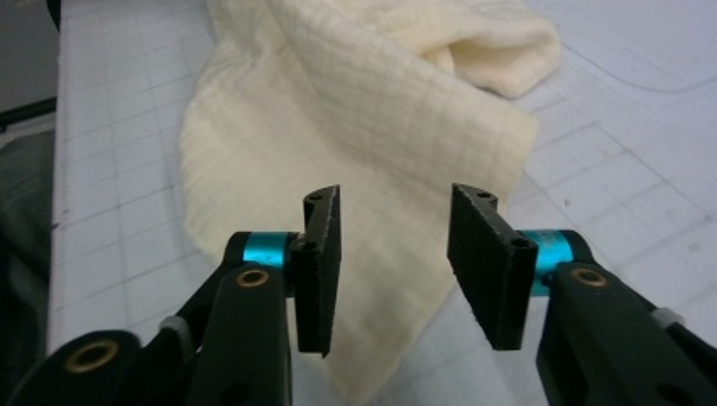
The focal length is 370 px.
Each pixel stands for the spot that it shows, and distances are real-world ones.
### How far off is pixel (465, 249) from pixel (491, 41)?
13.1 cm

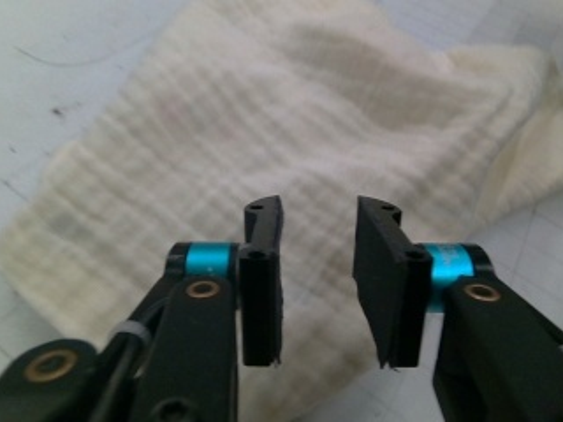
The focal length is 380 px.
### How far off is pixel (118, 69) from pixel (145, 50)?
2.1 cm

